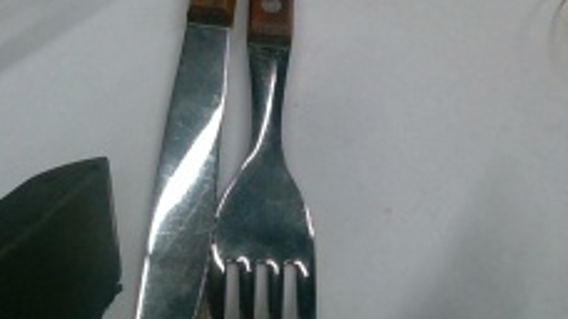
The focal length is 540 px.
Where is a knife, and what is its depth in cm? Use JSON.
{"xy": [185, 185], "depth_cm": 13.1}
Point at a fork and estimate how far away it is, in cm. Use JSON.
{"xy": [262, 235], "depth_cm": 12.7}
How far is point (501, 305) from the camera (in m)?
0.128
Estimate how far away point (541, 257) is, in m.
0.137
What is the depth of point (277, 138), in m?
0.144
